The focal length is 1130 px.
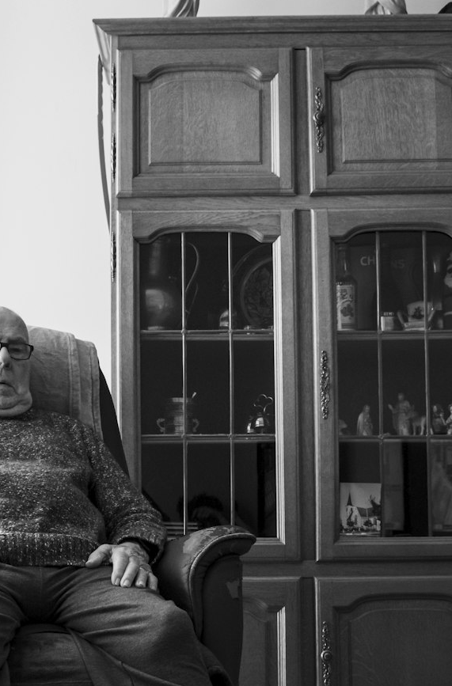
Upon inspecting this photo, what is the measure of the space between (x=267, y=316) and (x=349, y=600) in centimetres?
81

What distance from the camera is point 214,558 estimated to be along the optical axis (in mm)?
2167

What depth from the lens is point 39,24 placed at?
12.1 feet

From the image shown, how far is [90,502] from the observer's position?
8.11 ft

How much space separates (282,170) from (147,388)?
2.32 feet

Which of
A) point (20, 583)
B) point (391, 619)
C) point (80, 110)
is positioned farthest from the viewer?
point (80, 110)

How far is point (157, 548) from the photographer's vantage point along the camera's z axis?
2.37m

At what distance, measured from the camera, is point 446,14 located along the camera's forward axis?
127 inches

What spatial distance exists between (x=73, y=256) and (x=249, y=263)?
688mm

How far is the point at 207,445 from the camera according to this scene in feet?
10.3

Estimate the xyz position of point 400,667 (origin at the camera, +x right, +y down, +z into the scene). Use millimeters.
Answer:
(473, 876, 3031)

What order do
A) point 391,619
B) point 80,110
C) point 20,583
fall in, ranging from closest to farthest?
point 20,583
point 391,619
point 80,110

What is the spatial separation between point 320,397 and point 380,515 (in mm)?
370

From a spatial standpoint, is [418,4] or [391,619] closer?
[391,619]

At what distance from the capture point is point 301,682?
300cm

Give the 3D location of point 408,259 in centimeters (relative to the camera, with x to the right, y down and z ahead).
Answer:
(51, -23, 323)

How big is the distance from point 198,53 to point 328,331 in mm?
852

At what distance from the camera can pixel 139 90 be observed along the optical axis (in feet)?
10.5

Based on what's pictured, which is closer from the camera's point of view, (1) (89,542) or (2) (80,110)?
(1) (89,542)

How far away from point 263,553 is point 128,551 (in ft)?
2.75

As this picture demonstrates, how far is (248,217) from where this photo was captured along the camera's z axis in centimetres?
316

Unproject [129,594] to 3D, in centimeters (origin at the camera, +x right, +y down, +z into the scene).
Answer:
(-18, 47, 210)

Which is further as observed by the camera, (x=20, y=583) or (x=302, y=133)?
(x=302, y=133)
